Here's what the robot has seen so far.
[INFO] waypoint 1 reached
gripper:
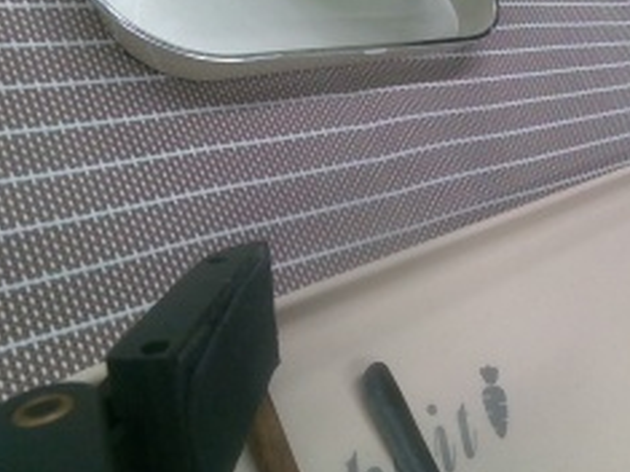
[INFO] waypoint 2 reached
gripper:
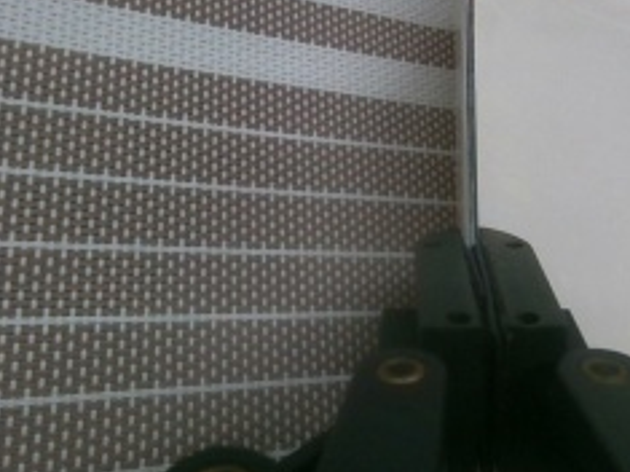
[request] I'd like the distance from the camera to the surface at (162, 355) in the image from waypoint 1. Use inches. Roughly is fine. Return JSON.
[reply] {"estimate_in": 3}
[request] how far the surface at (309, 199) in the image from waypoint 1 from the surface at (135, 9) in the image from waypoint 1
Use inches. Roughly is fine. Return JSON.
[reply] {"estimate_in": 3}
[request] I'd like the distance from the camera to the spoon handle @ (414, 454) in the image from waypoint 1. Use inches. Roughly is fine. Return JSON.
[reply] {"estimate_in": 6}
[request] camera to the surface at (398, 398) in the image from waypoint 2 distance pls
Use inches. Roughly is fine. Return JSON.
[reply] {"estimate_in": 3}
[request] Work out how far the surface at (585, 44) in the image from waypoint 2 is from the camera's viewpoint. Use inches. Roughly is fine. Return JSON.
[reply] {"estimate_in": 6}
